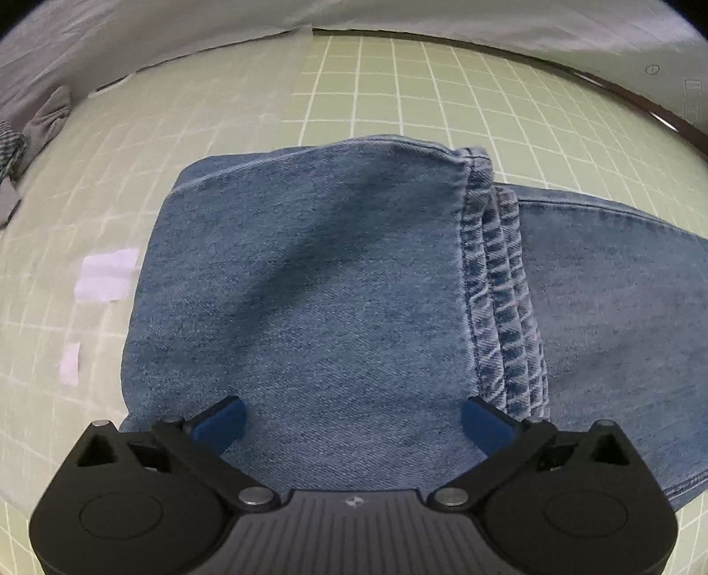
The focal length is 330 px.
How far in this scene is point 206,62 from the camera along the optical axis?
0.949 feet

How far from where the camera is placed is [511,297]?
15.8cm

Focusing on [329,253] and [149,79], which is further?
[149,79]

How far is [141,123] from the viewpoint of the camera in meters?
0.247

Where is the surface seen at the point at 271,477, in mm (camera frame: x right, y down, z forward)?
(-36, 70, 135)

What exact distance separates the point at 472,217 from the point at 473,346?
2.76 inches

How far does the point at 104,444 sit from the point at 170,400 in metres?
0.070

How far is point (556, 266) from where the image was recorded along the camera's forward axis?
16.9 cm

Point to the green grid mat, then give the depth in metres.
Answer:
[398,89], 0.253 metres

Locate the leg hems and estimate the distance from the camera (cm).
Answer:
(500, 283), 16.1 cm

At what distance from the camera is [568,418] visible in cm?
14.4

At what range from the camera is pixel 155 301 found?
0.476ft

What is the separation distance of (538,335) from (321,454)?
4.88 inches

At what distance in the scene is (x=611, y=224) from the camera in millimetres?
178

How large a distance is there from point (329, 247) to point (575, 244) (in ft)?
0.516

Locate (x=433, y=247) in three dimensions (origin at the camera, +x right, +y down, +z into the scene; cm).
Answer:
(4.3, -3.9, 16.5)

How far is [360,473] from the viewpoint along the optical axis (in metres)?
0.137

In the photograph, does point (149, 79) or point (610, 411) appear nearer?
point (610, 411)

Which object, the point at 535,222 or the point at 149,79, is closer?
the point at 535,222
